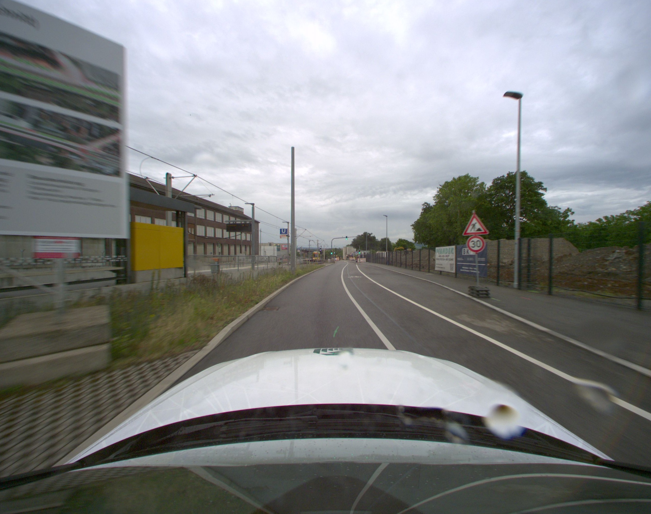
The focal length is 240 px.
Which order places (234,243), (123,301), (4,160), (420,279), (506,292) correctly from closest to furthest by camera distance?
(4,160) < (123,301) < (506,292) < (420,279) < (234,243)

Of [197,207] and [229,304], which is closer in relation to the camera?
[229,304]

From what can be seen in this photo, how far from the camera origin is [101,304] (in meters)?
5.02

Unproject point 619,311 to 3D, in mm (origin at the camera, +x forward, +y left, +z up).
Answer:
(5698, -6781, -1282)

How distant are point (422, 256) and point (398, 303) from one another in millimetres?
16040

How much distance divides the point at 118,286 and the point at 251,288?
13.3 feet

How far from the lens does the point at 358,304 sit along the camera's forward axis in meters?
7.67

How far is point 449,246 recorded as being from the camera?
54.3 feet

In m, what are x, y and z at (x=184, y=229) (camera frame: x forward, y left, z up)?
(9.95, 5.94, 1.04)

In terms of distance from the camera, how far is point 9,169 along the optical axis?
3.11 metres

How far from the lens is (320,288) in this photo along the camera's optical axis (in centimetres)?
1169

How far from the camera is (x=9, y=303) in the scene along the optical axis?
4.96m

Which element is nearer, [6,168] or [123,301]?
[6,168]

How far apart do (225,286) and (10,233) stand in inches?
261

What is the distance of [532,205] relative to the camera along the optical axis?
58.5m

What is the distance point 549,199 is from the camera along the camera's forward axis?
5187 cm

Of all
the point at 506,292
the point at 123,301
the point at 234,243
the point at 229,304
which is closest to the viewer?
the point at 123,301

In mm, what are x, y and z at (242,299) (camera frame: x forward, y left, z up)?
(8232, 2957, -1467)

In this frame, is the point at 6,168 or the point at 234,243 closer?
the point at 6,168

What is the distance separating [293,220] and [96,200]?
1559 cm

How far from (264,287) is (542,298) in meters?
10.0

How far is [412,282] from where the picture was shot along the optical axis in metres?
13.9

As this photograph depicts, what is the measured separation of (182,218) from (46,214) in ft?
23.1
